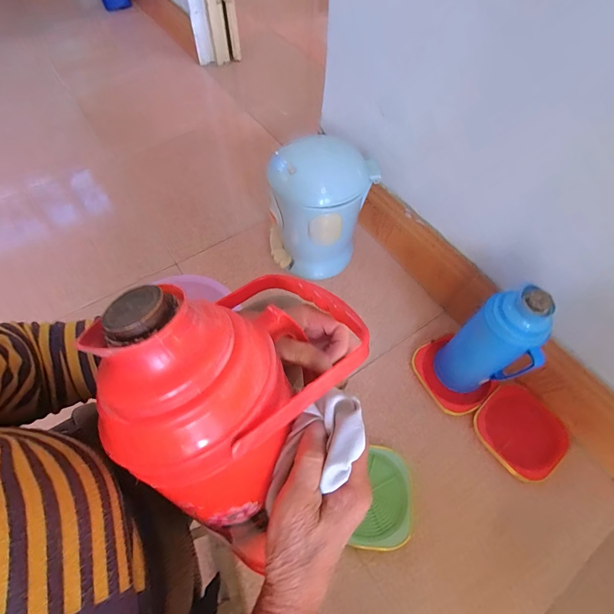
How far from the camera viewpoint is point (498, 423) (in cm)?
84.7

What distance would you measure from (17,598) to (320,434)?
19.5 centimetres

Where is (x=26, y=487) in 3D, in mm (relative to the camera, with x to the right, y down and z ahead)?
(-172, 110, 209)

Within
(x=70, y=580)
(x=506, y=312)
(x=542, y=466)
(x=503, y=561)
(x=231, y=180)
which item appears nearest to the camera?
(x=70, y=580)

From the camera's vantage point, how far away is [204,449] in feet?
0.75

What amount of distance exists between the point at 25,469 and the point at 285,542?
0.17m

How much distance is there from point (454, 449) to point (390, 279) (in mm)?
483

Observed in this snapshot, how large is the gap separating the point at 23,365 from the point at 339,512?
0.967 feet

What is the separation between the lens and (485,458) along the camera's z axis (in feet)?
2.68

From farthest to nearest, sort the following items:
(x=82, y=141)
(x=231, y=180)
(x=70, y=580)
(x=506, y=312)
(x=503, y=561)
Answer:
(x=82, y=141) → (x=231, y=180) → (x=503, y=561) → (x=506, y=312) → (x=70, y=580)

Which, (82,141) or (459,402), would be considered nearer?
(459,402)

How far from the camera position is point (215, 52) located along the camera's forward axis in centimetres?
163.8

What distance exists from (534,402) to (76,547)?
965 mm

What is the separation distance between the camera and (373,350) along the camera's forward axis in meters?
0.94

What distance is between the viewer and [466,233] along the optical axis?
3.476ft

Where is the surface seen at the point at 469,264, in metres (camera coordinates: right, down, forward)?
(0.421, -0.109, 0.883)

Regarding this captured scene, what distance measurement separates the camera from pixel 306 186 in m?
0.81

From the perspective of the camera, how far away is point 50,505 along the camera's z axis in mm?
216

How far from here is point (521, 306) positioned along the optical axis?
24.82 inches

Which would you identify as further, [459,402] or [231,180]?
[231,180]

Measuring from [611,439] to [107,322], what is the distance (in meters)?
1.00

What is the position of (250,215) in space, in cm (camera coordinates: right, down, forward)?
(-20.7, -33.5, 125.6)

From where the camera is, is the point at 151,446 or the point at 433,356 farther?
the point at 433,356
